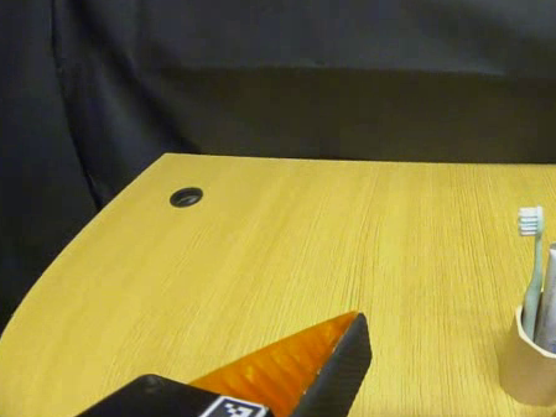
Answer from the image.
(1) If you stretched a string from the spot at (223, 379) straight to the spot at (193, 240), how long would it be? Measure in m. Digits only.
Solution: 0.422
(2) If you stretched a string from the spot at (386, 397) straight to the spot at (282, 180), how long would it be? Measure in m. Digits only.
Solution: 0.412
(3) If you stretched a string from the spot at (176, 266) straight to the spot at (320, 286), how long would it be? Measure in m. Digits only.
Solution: 0.185
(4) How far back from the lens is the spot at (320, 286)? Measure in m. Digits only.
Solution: 0.426
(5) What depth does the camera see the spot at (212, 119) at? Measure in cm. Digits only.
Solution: 66.1
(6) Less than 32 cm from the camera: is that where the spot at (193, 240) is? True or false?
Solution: False
